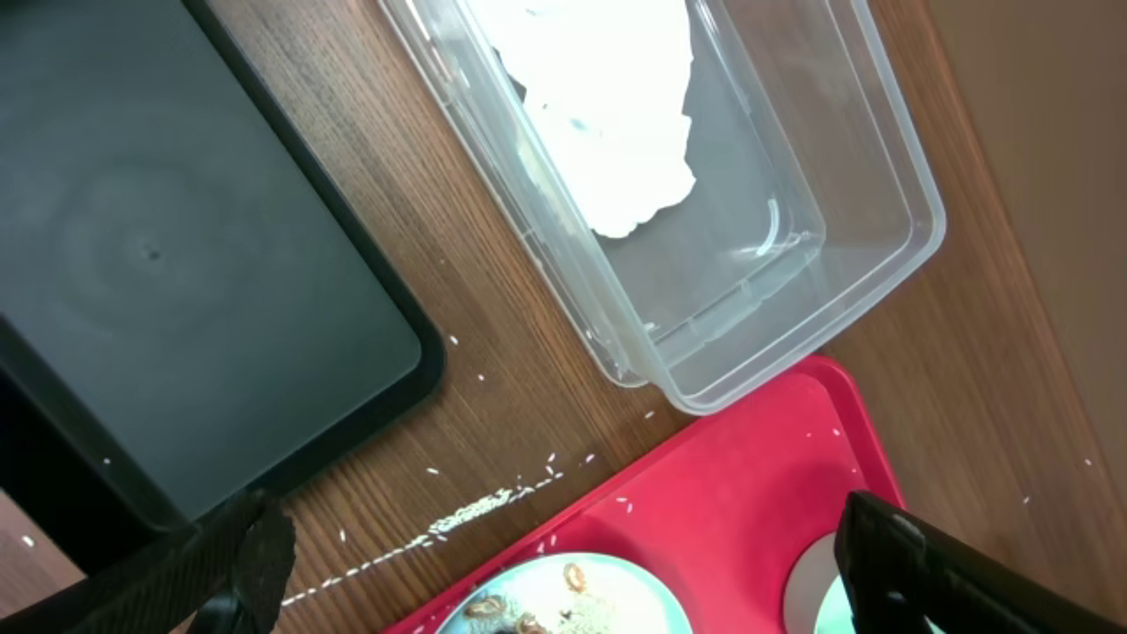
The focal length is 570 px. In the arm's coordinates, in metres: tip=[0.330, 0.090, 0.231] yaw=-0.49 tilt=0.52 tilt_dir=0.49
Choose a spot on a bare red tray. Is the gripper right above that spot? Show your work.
Bare red tray: at (714, 511)
Where the gripper would land: (434, 363)
Gap right in the picture ≈ 0.187 m
Gap up in the picture ≈ -0.106 m
Picture right, in the arm's axes = (cos(yaw), sin(yaw)) = (cos(-0.49), sin(-0.49)) = (0.882, -0.471)
Picture up, in the arm's axes = (-sin(yaw), cos(yaw)) = (0.471, 0.882)
Move = gap right × picture right + gap up × picture up = 0.187 × (0.882, -0.471) + (-0.106) × (0.471, 0.882) = (0.115, -0.182) m
Target = tip + move = (0.330, 0.090) + (0.115, -0.182) = (0.445, -0.092) m
Distance to move = √(0.115² + (-0.182)²) = 0.215 m
Lined up (within 0.02 m)? 0.215 ≥ 0.02, so no
